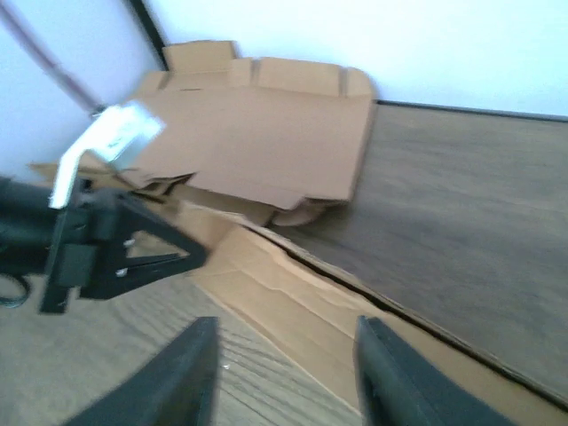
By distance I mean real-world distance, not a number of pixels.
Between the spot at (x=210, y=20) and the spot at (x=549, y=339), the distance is 760 millimeters.
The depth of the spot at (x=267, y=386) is 379 millimeters.
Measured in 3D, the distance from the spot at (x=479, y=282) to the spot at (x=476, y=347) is 75 millimeters.
